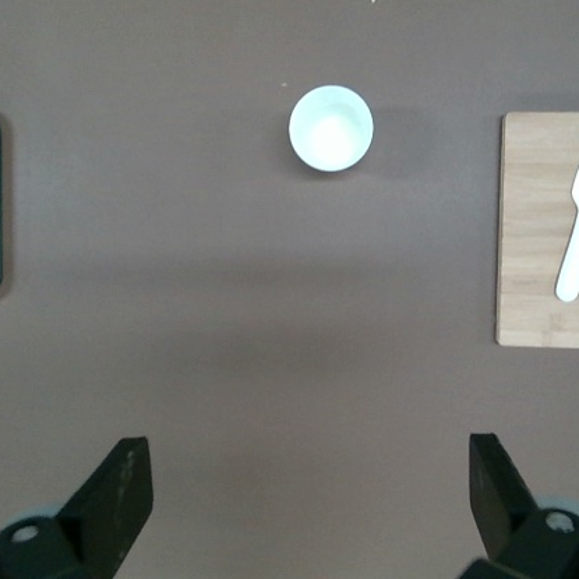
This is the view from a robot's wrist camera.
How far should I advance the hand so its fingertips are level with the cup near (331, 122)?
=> 37.5 centimeters
